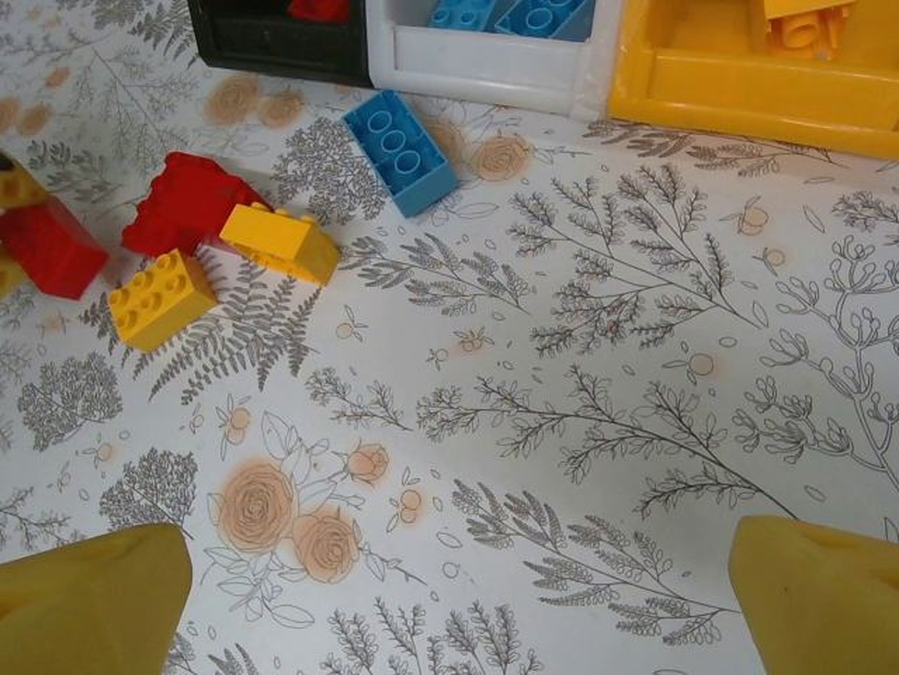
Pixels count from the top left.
Seen from my wrist camera, is the blue lego located at x=408, y=158 above or below my line, and how far? [metres] Number only. Count up as positive.
=> 0.038
What's the left-right separation from the fingertips to the blue lego located at x=408, y=158? [metres] Number only. Use signs: + is right.
=> -0.022
Left/right offset of the yellow lego located at x=166, y=296 with respect to the end effector? [metres] Number only. Count right as positive.
=> -0.148
